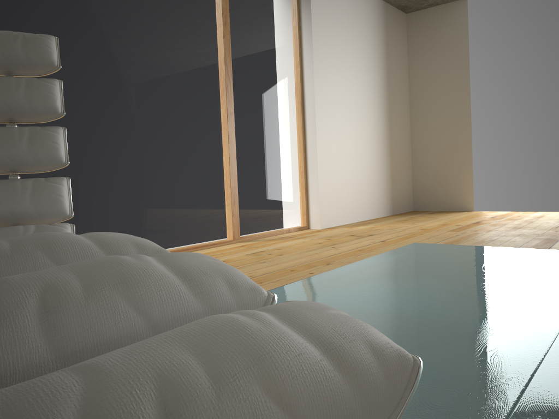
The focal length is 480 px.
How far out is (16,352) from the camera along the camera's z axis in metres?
0.32

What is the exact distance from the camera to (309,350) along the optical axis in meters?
0.31

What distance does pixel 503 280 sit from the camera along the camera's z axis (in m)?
2.10

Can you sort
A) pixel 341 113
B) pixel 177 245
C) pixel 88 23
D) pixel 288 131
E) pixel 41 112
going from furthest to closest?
1. pixel 341 113
2. pixel 288 131
3. pixel 177 245
4. pixel 88 23
5. pixel 41 112

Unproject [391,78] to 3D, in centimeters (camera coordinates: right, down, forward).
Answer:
(130, -135, 563)

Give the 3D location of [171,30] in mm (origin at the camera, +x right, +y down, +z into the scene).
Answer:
(-736, -1126, 3305)

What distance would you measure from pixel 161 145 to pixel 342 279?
1.61 metres

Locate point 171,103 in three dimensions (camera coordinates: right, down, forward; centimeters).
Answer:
(-73, -62, 330)

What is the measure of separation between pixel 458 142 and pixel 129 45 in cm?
405

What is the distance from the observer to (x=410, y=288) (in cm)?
203

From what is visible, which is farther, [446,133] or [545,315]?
[446,133]

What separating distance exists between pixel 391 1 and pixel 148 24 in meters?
3.38

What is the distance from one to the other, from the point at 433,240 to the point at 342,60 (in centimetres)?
220

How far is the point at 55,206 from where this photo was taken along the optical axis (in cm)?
133

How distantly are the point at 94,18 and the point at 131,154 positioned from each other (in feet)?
2.71

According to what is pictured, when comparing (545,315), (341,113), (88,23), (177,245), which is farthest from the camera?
(341,113)

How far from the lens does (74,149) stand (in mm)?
2747

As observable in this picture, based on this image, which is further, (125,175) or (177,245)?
(177,245)

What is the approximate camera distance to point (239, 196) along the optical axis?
150 inches

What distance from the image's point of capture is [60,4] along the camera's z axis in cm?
270

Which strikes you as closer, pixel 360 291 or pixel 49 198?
pixel 49 198

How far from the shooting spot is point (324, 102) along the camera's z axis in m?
4.51

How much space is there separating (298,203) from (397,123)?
2020 mm
